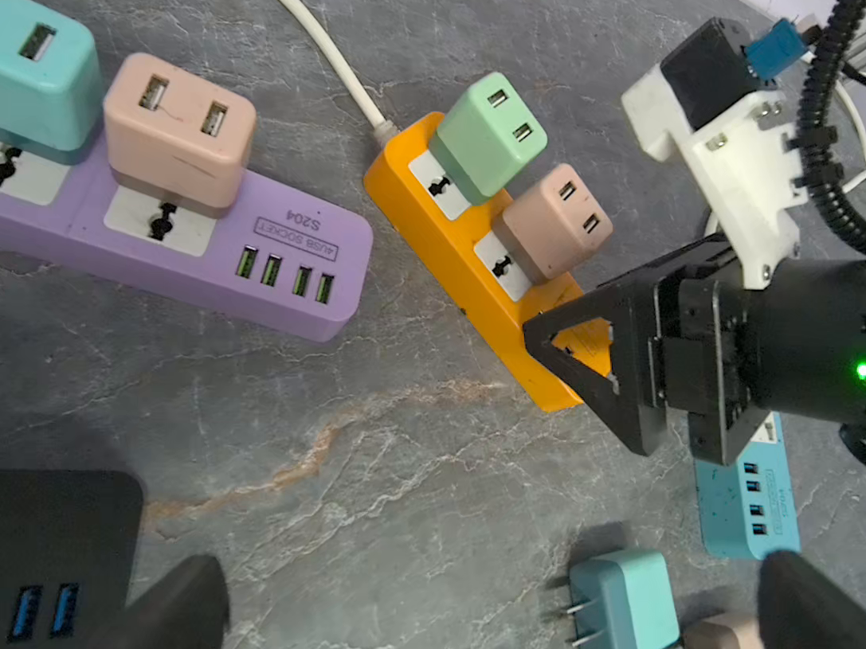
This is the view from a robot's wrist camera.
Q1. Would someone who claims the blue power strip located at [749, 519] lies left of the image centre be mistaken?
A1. yes

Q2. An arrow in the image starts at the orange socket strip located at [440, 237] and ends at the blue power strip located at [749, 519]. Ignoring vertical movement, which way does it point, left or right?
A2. right

